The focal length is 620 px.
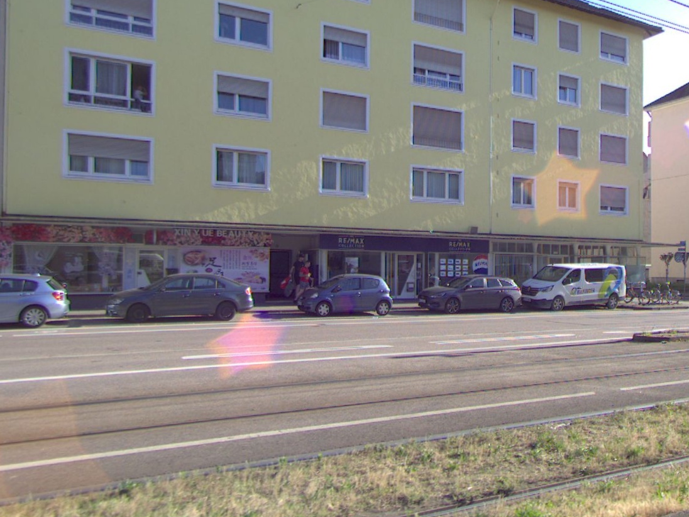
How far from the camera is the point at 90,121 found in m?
23.9

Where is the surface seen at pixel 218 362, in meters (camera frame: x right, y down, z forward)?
(-1.90, 1.54, 9.94)

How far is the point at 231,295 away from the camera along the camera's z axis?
69.3 ft

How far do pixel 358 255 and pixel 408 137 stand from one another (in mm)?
6783

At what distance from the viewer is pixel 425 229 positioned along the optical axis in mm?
28922

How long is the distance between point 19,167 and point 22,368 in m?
15.1

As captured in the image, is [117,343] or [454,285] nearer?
[117,343]

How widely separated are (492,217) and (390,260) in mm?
6241

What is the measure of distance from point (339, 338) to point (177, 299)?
26.6 feet

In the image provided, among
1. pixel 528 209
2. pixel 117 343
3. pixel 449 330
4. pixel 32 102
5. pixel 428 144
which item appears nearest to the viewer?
pixel 117 343

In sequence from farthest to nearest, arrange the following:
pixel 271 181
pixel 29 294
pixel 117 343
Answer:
pixel 271 181, pixel 29 294, pixel 117 343

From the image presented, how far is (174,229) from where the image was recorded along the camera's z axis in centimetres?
2450

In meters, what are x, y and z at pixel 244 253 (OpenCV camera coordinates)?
(-3.94, -0.22, 25.84)

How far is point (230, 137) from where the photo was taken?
2570cm

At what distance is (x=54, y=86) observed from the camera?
2354cm

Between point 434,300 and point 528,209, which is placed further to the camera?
point 528,209

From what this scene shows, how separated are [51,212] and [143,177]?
10.5 feet

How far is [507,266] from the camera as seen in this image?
113ft

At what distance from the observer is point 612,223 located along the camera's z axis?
33.5m

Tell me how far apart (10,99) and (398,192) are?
15.0m

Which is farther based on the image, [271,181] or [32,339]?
[271,181]

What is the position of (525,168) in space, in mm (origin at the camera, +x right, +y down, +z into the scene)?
(9398, -4473, 31151)

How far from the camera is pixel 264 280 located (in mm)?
26086
